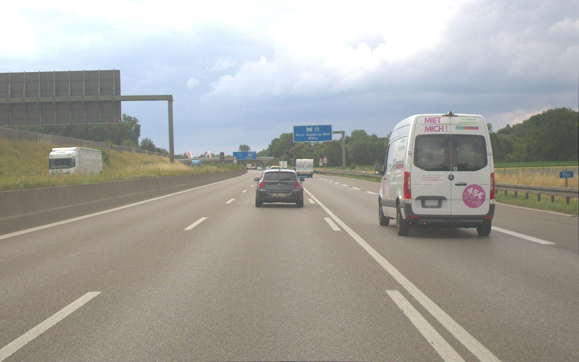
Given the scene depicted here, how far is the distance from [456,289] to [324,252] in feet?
18.0

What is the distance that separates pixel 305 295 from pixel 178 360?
14.1ft

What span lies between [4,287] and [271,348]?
552 cm

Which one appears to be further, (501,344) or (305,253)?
(305,253)

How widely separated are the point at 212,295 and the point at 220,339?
3.16 metres

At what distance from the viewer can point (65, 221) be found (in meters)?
27.3

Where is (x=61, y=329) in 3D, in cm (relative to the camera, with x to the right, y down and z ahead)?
(-211, 141, 963)

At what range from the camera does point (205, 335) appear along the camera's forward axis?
9.42 metres

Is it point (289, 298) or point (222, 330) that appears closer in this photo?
point (222, 330)

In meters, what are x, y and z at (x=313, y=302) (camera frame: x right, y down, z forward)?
(0.29, 1.38, 11.47)

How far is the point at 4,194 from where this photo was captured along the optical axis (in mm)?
24111

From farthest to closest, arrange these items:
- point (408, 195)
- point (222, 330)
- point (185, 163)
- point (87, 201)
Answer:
point (185, 163), point (87, 201), point (408, 195), point (222, 330)

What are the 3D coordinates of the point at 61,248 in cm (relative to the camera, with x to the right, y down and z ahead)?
(-409, 127, 1865)

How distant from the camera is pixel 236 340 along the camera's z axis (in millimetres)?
9013

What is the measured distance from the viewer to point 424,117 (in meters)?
21.5

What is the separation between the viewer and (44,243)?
19949mm

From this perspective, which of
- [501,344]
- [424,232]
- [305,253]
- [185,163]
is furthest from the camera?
[185,163]

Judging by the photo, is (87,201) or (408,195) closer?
(408,195)

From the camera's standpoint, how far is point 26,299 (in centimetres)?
1174

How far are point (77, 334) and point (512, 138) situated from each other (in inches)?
522

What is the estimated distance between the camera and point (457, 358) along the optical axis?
819 cm

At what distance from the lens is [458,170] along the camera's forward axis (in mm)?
20537

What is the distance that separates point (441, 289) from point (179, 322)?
13.3 ft
